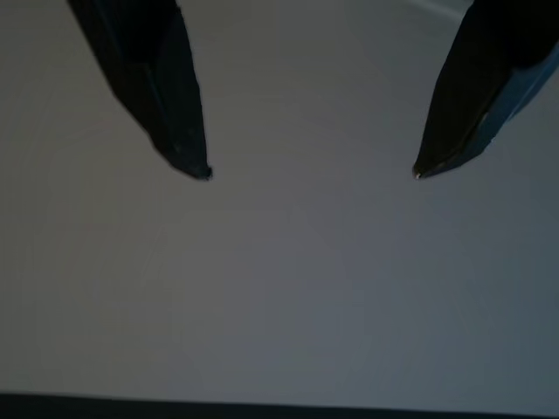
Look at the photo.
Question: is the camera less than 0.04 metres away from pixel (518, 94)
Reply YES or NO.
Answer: NO

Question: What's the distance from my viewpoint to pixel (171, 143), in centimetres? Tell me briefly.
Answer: Looking through the camera, pixel (171, 143) is about 8.3 centimetres away.

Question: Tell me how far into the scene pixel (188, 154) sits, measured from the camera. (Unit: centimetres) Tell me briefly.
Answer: The distance from the camera to pixel (188, 154) is 9.2 centimetres.

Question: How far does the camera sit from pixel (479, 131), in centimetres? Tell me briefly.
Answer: Pixel (479, 131) appears at a camera distance of 7.7 centimetres.

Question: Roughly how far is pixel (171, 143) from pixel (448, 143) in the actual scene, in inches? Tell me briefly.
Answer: The segment joining pixel (171, 143) and pixel (448, 143) has a length of 2.7 inches.

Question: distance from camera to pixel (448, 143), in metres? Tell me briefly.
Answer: Pixel (448, 143) appears at a camera distance of 0.089 metres.

